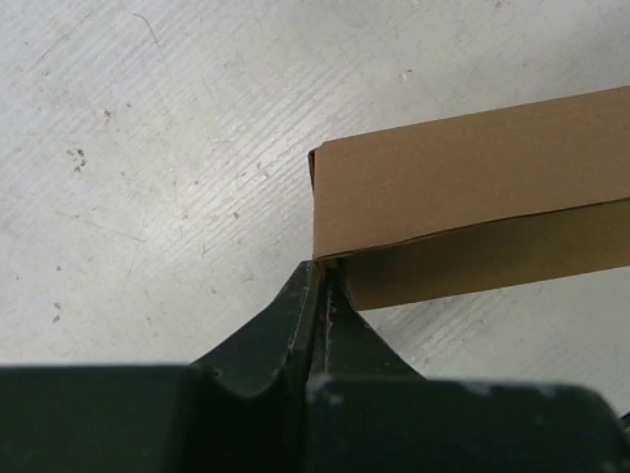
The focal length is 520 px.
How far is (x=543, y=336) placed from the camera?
0.24 metres

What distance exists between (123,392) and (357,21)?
0.23 metres

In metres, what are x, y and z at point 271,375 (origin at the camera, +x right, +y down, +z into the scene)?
(-0.006, 0.019, 0.073)

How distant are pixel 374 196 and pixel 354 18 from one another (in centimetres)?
13.2

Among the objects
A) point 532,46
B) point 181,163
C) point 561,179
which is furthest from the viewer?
point 181,163

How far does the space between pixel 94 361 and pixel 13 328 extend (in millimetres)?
45

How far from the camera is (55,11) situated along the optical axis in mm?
246

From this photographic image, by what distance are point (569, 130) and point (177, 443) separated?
13.6 centimetres

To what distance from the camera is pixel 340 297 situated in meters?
0.12

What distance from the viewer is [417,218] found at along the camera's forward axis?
0.412ft

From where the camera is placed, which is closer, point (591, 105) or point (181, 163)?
point (591, 105)

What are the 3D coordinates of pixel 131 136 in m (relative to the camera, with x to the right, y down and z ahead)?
(-0.088, -0.048, 0.250)

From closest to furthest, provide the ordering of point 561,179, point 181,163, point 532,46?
point 561,179 → point 532,46 → point 181,163

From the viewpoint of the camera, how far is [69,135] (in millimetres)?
253

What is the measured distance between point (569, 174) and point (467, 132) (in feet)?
0.10

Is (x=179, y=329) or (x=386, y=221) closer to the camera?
(x=386, y=221)

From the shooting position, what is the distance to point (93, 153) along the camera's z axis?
0.25 metres

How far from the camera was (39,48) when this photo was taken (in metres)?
0.25

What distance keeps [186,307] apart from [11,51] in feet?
0.49

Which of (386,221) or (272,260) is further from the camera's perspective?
(272,260)

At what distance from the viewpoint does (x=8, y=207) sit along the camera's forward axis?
0.858 ft

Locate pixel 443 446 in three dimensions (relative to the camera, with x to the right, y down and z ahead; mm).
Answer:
(8, 12, 31)

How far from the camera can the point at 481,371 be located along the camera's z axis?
9.73 inches
